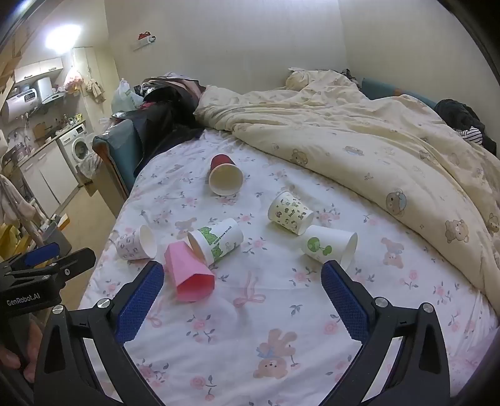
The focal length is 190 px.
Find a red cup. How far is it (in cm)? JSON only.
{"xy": [225, 176], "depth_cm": 47.3}
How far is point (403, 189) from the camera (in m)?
0.287
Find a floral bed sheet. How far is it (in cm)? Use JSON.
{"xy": [250, 328], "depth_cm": 23.7}
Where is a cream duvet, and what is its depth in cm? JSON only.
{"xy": [375, 150], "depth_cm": 41.6}
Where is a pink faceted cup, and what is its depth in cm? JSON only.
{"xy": [187, 275], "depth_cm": 25.4}
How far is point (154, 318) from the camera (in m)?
0.254
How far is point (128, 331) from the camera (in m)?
0.065
